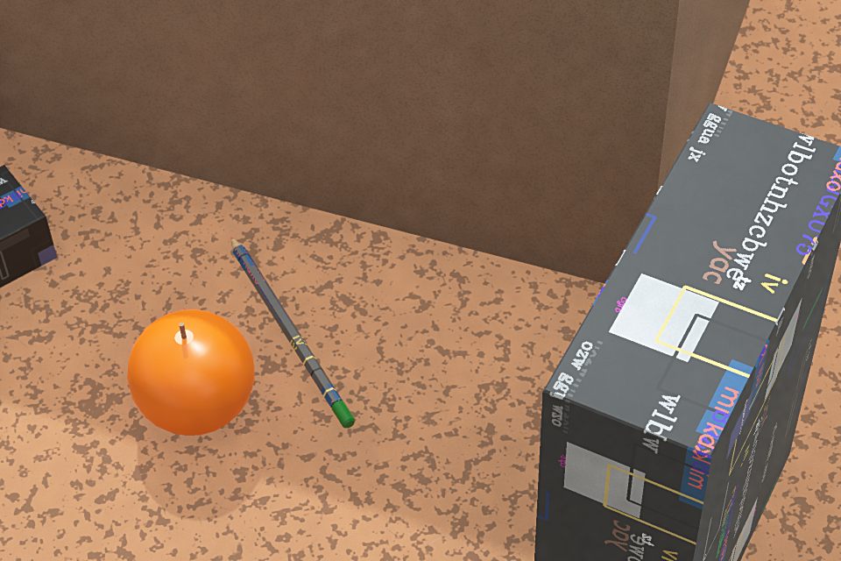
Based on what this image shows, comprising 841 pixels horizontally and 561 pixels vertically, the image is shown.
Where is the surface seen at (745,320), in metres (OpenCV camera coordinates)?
(0.120, 0.015, 0.678)

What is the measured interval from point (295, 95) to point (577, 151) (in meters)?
0.151

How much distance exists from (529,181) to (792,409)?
184mm

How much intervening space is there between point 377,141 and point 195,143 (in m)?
0.114

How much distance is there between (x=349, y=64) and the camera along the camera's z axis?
909 millimetres

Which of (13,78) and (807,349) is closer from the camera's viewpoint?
(807,349)

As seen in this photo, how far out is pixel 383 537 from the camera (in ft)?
2.870

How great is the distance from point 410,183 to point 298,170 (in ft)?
0.216

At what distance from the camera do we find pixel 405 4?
0.864 metres

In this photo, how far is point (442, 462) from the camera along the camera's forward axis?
0.901 metres

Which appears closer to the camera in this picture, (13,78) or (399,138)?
(399,138)

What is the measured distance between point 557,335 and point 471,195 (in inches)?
3.36

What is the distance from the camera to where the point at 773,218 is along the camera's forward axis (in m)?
0.709

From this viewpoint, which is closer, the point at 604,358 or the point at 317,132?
the point at 604,358

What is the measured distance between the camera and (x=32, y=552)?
0.874 m

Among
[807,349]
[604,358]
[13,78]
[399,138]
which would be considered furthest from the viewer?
[13,78]

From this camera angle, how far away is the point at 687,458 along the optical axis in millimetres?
648

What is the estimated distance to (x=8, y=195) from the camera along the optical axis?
0.971m

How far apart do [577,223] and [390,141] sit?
0.105m

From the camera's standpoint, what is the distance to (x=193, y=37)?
0.934 metres

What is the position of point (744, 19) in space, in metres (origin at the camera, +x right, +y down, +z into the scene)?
(0.193, -0.156, 1.094)

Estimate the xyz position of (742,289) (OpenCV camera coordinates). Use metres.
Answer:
(0.121, 0.003, 0.687)

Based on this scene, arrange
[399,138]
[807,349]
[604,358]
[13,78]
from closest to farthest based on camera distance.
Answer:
[604,358]
[807,349]
[399,138]
[13,78]
